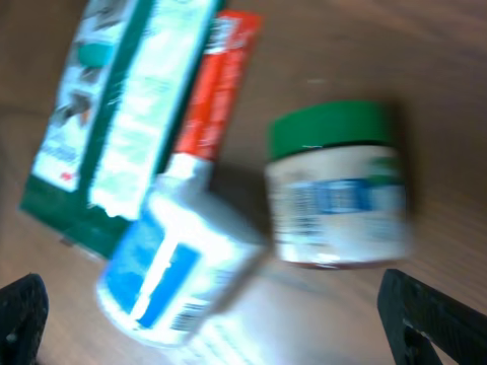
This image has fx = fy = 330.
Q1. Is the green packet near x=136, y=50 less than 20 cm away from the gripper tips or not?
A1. No.

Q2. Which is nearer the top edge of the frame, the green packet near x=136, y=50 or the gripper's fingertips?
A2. The green packet near x=136, y=50.

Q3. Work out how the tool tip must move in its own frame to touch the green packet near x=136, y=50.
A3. 6.1 cm to the left / 5.7 cm up / 22.6 cm forward.

